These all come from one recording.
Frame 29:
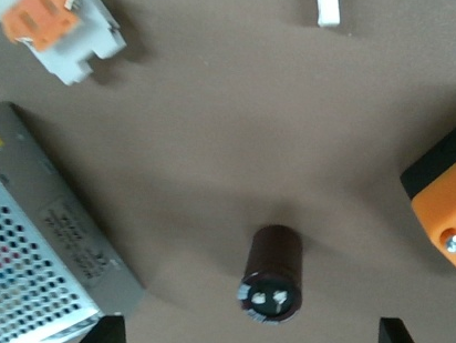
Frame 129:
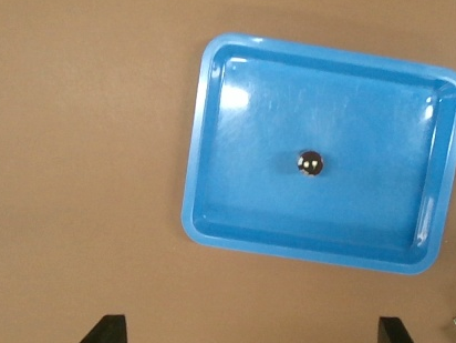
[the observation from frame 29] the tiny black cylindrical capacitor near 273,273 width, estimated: 2.6 cm.
